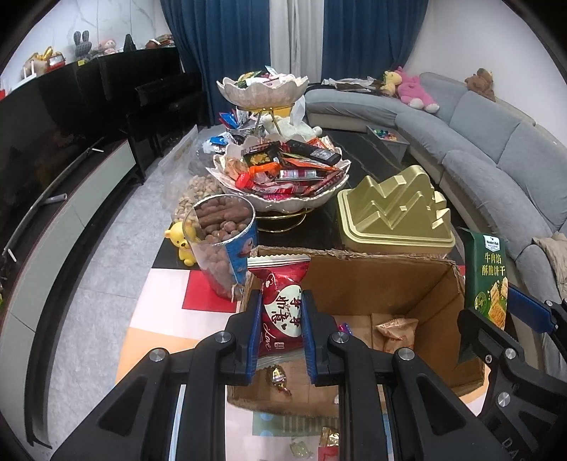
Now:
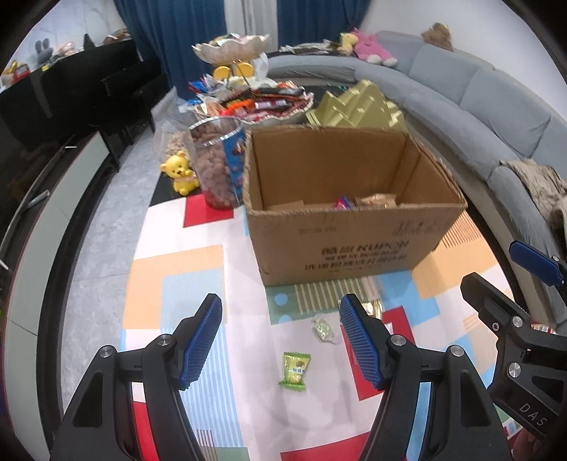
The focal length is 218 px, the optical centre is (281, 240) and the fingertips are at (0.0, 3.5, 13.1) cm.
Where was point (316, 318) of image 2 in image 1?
[296, 440]
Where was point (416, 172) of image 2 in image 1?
[448, 309]
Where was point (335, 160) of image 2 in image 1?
[358, 285]
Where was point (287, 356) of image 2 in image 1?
out of view
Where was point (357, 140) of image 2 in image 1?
[387, 269]
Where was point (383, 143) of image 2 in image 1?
[419, 272]
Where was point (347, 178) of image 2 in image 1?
[368, 300]
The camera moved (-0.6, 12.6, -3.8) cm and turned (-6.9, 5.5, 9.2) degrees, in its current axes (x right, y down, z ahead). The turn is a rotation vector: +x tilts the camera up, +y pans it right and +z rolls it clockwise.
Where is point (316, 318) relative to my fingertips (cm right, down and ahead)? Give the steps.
In image 1: (296, 440)
Lens distortion: too large to triangulate
Depth by eye ~ 25.8 cm
Right of the camera ~ 4.4 cm
Down from the camera ~ 9.6 cm
From the fingertips = (right, down, depth) - fingertips = (4.4, 9.6, 25.8) - (0.0, 3.5, 13.1) = (4.4, 6.1, 12.7) cm
Between the fingers? no
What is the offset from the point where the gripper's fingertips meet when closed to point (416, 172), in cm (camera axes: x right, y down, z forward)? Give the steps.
In image 1: (448, 309)
Lens distortion: too large to triangulate
Depth by eye ~ 25.9 cm
Right of the camera ~ 19.6 cm
Down from the camera ~ -9.8 cm
From the fingertips = (right, down, depth) - fingertips = (19.6, -9.8, 25.9) - (0.0, 3.5, 13.1) = (19.6, -13.3, 12.8) cm
Between the fingers? no
